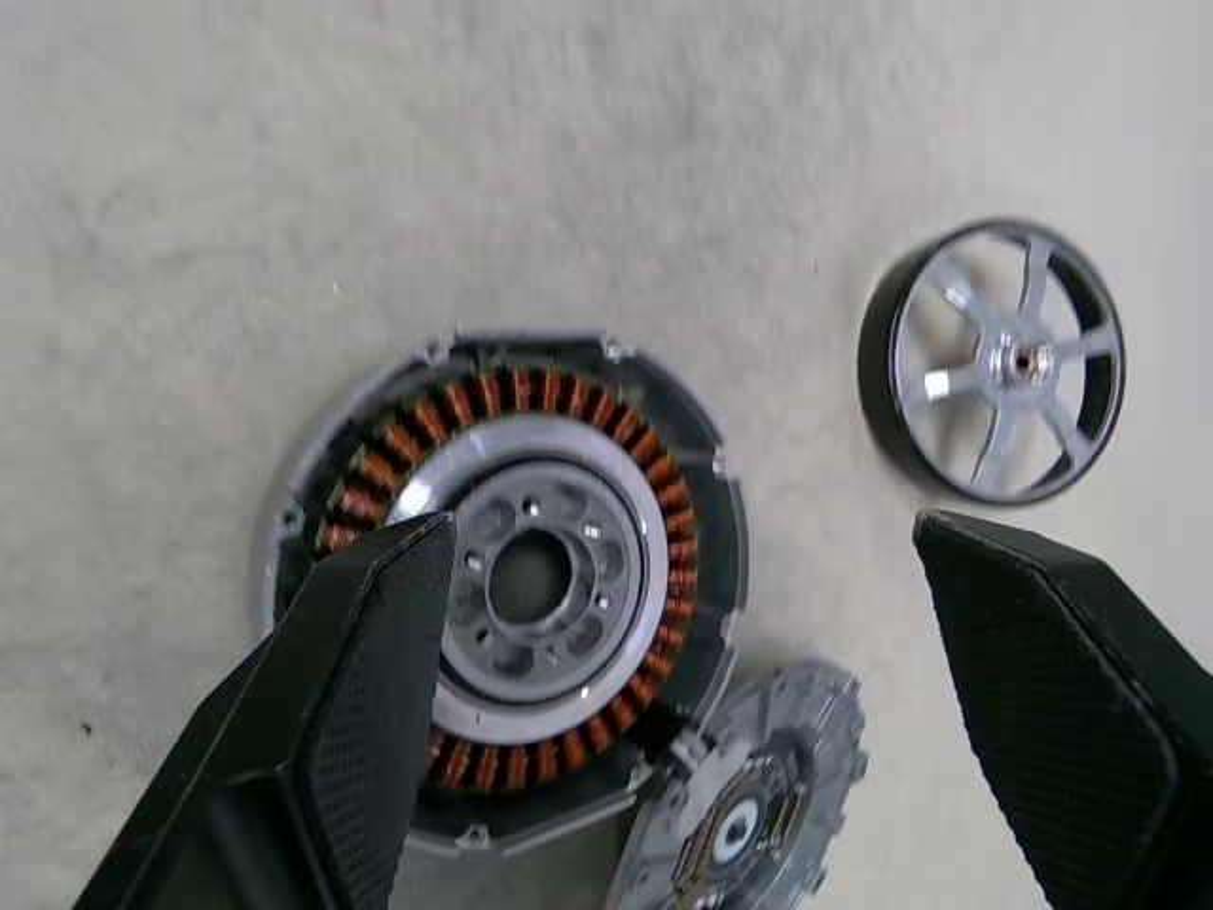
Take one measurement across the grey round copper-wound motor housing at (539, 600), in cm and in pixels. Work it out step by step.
Actual size ~ 8.9 cm
Edges: (375, 374), (655, 760)
Apparent size = sqrt((655 - 375)**2 + (760 - 374)**2) = 477 px
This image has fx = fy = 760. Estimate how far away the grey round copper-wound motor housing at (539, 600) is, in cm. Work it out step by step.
Distance = focal length * actual size / apparent size = 760 * 8.9 / 477 = 14.2 cm
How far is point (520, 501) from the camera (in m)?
0.131
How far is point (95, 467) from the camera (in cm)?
11.5
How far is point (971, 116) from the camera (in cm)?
23.1
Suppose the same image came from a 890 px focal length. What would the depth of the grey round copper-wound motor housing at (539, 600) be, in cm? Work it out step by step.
Distance = focal length * actual size / apparent size = 890 * 8.9 / 477 = 16.6 cm
